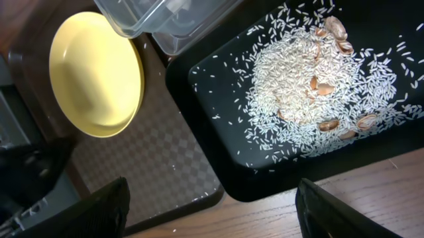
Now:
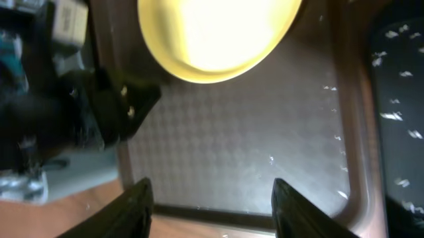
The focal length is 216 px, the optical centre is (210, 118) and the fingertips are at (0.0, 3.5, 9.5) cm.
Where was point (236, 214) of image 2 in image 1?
[172, 210]
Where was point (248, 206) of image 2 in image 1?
[176, 203]
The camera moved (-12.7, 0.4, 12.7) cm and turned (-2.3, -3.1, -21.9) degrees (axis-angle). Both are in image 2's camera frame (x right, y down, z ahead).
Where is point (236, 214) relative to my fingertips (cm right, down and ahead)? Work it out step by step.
Match in image 1: (172, 210)
Lens distortion: small
Corrected for the turn = (172, 210) rotated by (2.3, 3.1, 21.9) degrees = (155, 181)
Shift in x = 155 − 236 = -81 px
Pixels from centre = 155 − 210 = -55 px
Depth = (focal length × move right − pixels from centre × move ahead) / shift = (216 × (-12.7) − (-55) × 12.7) / (-81) = (-2743.2 − (-698.5)) / (-81) = -2044.7 / (-81) = 25.2 cm
Right of the camera ≈ 3.1 cm
Down from the camera ≈ 11.4 cm
From the fingertips = (right, down, depth) − fingertips = (3.1, 11.4, 25.2) − (0.0, 3.5, 9.5) = (3.1, 7.9, 15.7) cm
Would closing now pinch that exact spot? no
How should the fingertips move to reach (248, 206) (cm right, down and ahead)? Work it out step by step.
Match in image 1: (176, 203)
Lens distortion: small
Corrected for the turn = (176, 203) rotated by (2.3, 3.1, 21.9) degrees = (161, 176)
Shift in x = 161 − 248 = -87 px
Pixels from centre = 161 − 210 = -49 px
Depth = (focal length × move right − pixels from centre × move ahead) / shift = (216 × (-12.7) − (-49) × 12.7) / (-87) = (-2743.2 − (-622.3)) / (-87) = -2120.9 / (-87) = 24.4 cm
Right of the camera ≈ 4.3 cm
Down from the camera ≈ 10.1 cm
From the fingertips = (right, down, depth) − fingertips = (4.3, 10.1, 24.4) − (0.0, 3.5, 9.5) = (4.3, 6.6, 14.9) cm
Would closing now pinch that exact spot? no
